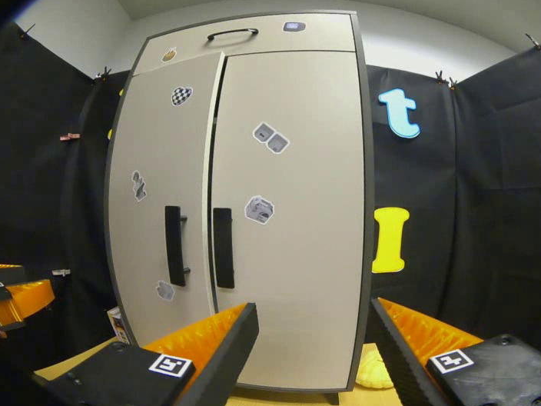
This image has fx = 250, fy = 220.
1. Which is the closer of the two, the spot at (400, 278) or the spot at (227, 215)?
the spot at (227, 215)
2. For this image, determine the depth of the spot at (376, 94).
38.6 inches
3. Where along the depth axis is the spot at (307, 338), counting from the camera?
14.9 inches
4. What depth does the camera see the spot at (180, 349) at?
3.6 inches
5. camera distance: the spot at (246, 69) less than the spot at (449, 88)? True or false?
true
